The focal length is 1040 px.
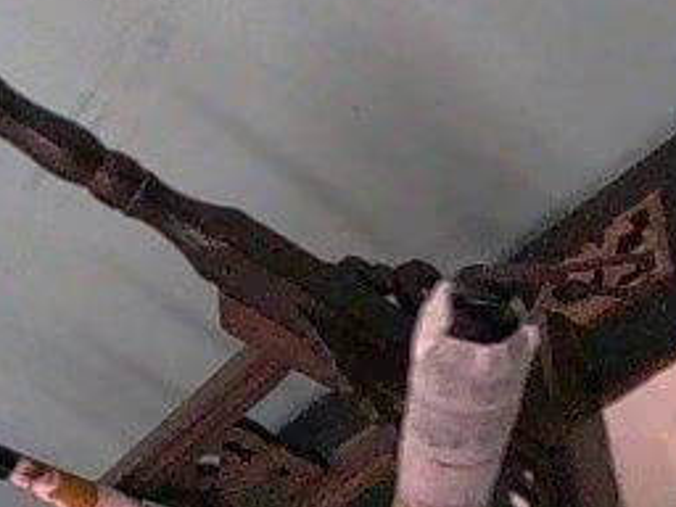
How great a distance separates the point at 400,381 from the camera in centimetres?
26.1

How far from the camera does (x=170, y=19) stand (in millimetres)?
340

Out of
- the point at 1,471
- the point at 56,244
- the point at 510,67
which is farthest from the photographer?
the point at 56,244

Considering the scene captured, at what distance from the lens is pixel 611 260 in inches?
13.25

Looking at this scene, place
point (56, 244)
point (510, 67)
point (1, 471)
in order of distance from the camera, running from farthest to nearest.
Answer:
point (56, 244)
point (510, 67)
point (1, 471)

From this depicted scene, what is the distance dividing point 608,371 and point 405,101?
0.112 meters

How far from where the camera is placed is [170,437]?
0.298 m

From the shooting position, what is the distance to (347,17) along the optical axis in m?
0.335

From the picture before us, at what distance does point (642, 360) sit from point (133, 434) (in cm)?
28.1

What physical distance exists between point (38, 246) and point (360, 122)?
14.8 centimetres

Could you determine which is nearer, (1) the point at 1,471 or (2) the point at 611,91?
(1) the point at 1,471

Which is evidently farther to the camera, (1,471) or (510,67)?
(510,67)

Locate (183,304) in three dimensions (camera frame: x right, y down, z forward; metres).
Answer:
(-0.065, 0.021, 0.441)

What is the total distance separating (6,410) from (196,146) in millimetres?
201

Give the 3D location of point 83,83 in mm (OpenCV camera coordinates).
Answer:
(-89, -60, 360)

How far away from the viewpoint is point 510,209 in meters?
0.390

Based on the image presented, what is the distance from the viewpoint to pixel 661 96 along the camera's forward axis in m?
0.348

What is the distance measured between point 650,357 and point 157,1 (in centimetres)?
19.0

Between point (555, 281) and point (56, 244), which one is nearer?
point (555, 281)

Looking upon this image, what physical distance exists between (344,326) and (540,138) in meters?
0.140

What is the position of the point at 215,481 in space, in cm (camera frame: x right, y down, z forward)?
(-3.7, 6.8, 31.5)

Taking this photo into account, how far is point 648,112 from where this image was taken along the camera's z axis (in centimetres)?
35.4

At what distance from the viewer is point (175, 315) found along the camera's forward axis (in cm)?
44.5
